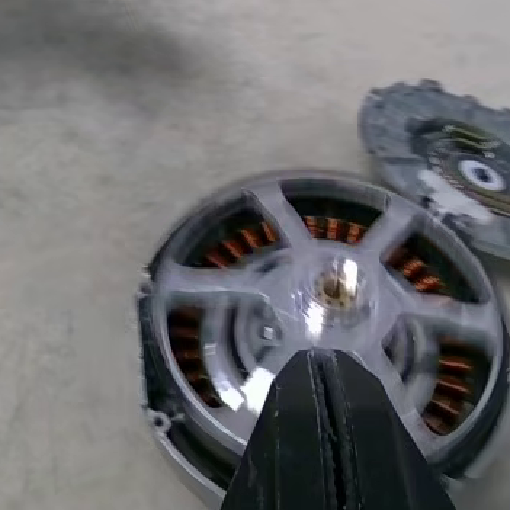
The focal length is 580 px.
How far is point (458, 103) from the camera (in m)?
0.189
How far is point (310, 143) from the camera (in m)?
0.179
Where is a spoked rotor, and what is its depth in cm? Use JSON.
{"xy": [330, 294], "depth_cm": 11.6}
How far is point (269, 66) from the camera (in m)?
0.197
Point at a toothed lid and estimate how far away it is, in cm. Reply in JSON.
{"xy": [483, 177], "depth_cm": 17.0}
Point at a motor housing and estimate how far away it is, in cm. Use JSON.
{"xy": [324, 330], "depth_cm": 11.3}
